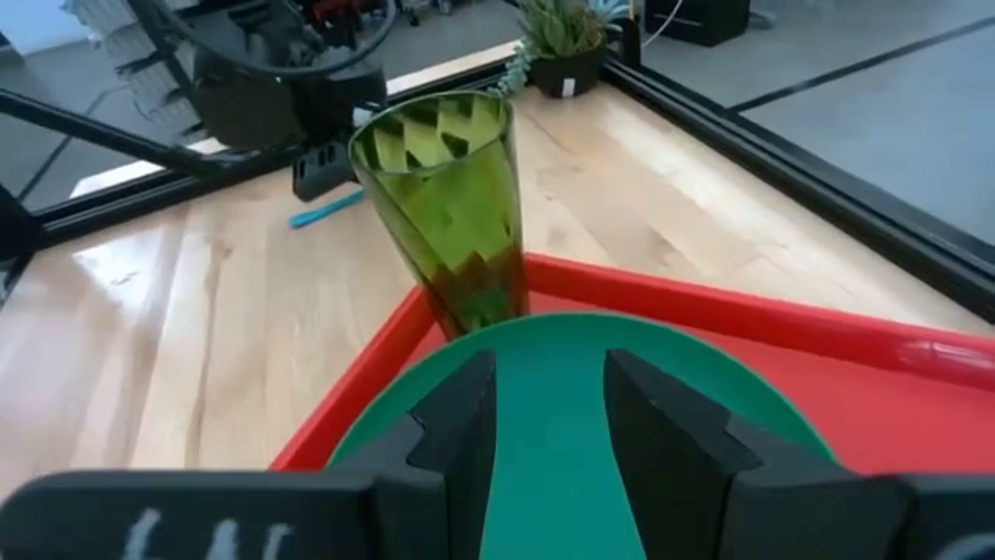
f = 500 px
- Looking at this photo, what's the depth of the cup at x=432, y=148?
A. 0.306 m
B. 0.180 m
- A
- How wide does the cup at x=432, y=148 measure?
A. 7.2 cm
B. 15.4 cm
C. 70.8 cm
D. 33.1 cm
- A
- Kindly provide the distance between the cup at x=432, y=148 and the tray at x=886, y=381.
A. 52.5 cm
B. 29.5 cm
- B
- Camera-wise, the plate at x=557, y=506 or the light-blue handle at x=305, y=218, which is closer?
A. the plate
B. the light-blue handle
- A
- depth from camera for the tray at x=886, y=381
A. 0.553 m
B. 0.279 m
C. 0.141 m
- B
